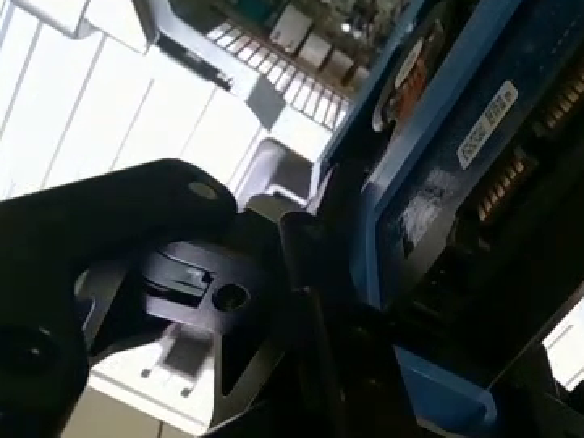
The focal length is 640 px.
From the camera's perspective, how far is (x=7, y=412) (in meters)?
0.065

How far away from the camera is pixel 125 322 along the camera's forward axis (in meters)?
0.104

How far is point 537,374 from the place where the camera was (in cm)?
11.4

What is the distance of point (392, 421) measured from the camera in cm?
8.0

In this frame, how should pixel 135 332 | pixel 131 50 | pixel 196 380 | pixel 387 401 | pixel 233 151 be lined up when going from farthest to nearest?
1. pixel 196 380
2. pixel 233 151
3. pixel 131 50
4. pixel 135 332
5. pixel 387 401

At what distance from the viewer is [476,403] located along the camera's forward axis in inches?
4.04

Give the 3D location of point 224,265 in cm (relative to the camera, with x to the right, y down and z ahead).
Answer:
(-1.1, 0.8, 10.8)

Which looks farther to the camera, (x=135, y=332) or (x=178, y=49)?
(x=178, y=49)

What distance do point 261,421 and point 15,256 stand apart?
0.037m

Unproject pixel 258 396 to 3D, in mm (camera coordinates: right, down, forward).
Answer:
(-5, 27, 99)

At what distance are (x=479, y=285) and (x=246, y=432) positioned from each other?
0.045m

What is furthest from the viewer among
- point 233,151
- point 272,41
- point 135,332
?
point 233,151

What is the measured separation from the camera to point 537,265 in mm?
97

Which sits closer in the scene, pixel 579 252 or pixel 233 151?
pixel 579 252

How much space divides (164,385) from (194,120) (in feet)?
0.843

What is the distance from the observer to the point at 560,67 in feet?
0.296

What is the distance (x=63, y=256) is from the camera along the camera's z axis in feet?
0.283

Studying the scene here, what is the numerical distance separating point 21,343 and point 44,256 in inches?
0.61

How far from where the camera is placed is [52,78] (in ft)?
1.565

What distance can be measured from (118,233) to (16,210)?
0.52 inches

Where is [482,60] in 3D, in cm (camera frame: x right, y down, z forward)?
(3.5, -2.9, 11.6)

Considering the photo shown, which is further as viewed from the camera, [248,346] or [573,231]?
[248,346]

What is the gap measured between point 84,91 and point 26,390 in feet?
1.440
